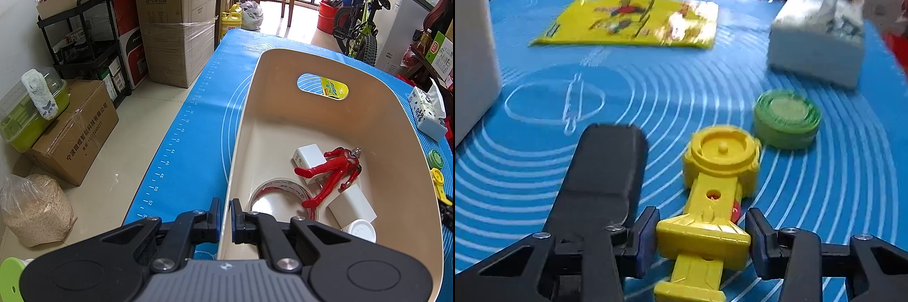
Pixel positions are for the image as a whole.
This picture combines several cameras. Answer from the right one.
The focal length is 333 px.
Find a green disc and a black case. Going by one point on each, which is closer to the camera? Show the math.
Green disc: at (787, 120), depth ≈ 22.5 cm
Black case: at (608, 166), depth ≈ 19.1 cm
Depths: 19.1 < 22.5
Closer to the camera: black case
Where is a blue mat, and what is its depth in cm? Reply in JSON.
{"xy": [688, 77], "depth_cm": 29.7}
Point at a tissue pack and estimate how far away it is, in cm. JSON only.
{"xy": [817, 47], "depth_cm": 28.6}
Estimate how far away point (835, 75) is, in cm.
29.4
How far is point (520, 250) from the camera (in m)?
0.08
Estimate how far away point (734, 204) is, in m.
0.15
